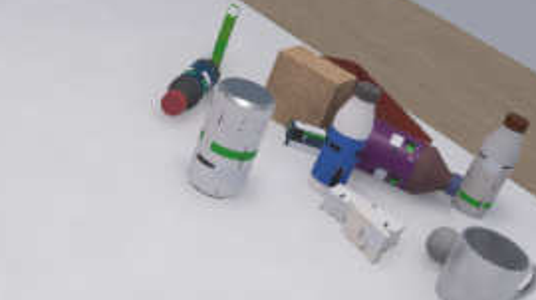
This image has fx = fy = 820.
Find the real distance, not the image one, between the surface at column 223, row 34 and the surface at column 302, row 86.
144 mm
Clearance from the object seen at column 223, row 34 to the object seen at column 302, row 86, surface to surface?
84 mm
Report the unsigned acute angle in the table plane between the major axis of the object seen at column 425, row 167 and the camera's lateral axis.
18°
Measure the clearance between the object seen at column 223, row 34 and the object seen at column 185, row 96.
39 mm
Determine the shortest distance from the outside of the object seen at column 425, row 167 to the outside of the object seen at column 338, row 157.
45 mm
